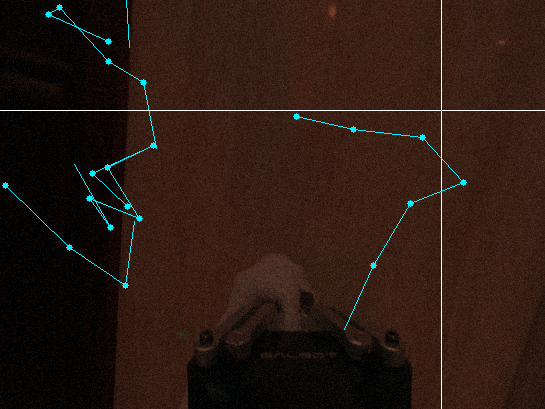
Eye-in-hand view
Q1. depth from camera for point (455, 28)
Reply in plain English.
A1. 262 mm from the camera.

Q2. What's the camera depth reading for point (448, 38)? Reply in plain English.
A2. 263 mm from the camera.

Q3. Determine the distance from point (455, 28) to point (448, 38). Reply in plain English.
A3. Best guess: 9 mm.

